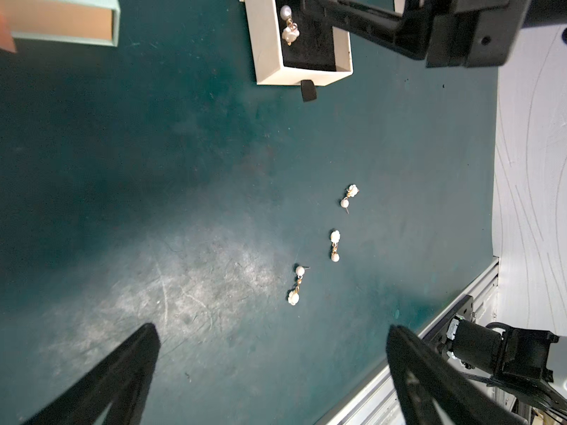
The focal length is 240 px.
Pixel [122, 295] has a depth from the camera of 13.6 cm.
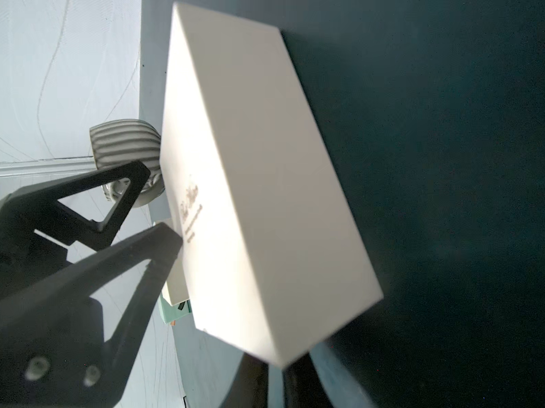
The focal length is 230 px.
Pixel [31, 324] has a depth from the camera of 7.9 cm.
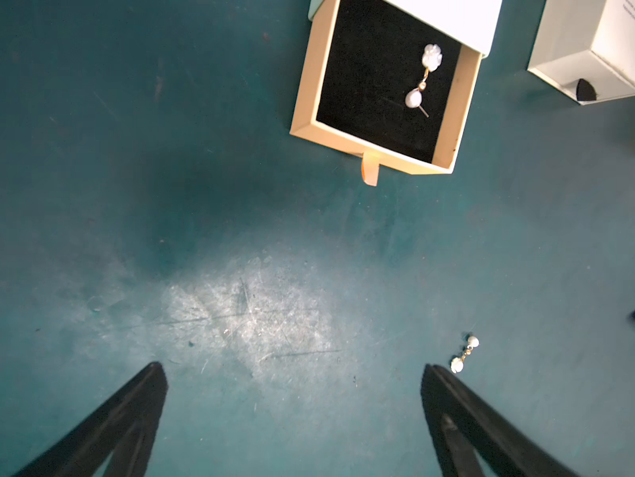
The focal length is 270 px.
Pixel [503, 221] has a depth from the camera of 22.6 cm.
